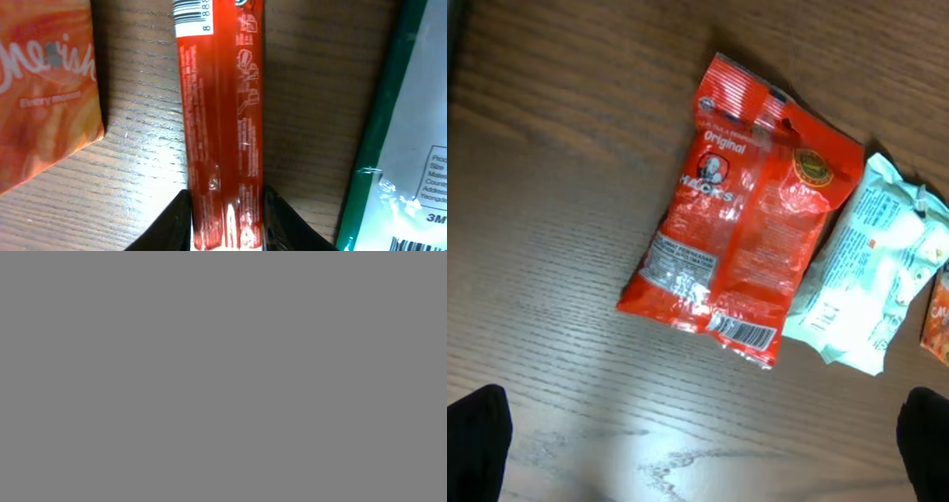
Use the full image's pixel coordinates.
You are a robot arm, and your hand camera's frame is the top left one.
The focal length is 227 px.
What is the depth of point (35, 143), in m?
0.061
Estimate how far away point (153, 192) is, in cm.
10.2
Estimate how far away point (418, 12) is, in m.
0.071
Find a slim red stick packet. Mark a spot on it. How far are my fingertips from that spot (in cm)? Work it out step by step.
Where the fingertips would meet: at (220, 207), depth ≈ 9.5 cm
Slim red stick packet: at (223, 104), depth ≈ 7.7 cm
Forward = object depth - fingertip depth = 7.7 - 9.5 = -1.8 cm
Right of the fingertips ≈ 0.1 cm
Down from the fingertips ≈ -4.1 cm
Total distance = √(forward² + right² + down²) = √((-1.8)² + 0.1² + (-4.1)²) = 4.5 cm
